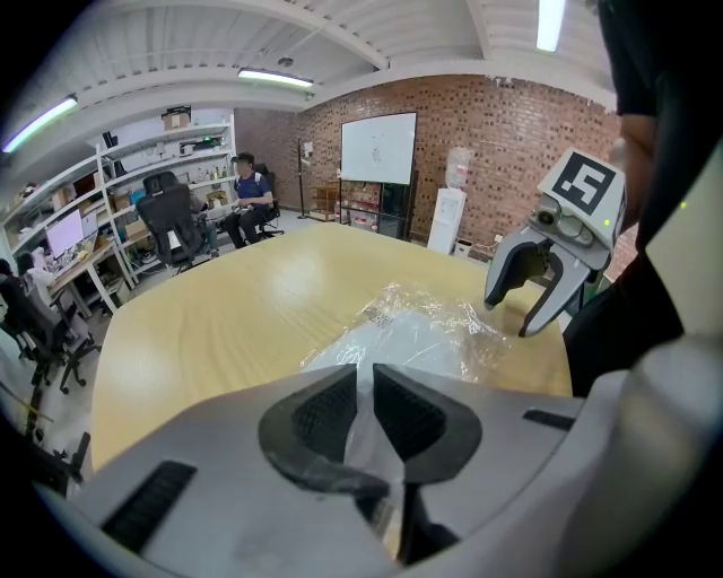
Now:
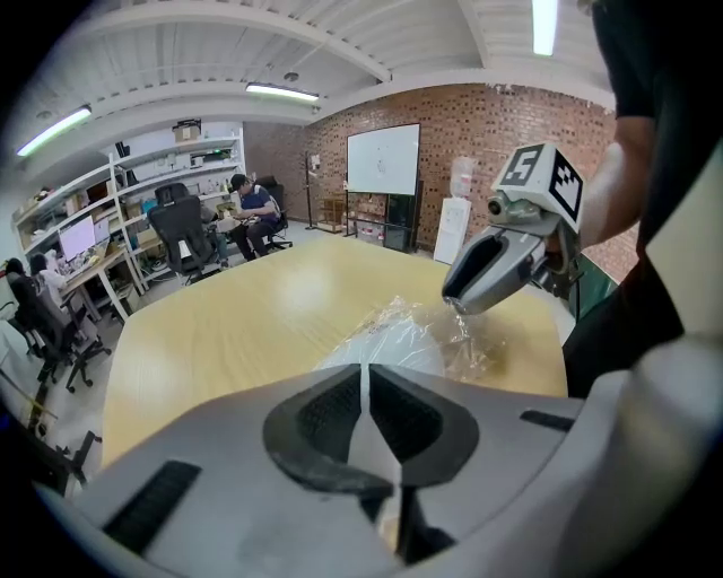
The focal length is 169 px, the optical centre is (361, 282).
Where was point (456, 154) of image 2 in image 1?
[453, 144]
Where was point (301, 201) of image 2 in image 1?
[292, 189]
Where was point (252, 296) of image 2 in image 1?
[244, 286]
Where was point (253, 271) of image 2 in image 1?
[244, 261]
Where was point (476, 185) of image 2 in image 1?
[471, 176]
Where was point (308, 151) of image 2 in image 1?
[301, 138]
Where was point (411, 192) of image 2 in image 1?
[406, 181]
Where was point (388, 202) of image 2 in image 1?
[382, 191]
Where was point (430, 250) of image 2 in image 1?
[424, 240]
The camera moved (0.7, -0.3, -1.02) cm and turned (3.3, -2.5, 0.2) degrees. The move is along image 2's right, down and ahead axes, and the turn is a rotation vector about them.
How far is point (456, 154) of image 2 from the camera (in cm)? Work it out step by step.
In image 1: (453, 144)
Lens distortion: too large to triangulate
Depth ≈ 173.2 cm
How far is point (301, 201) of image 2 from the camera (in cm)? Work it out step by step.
In image 1: (292, 189)
Lens distortion: too large to triangulate
Depth ≈ 417.2 cm
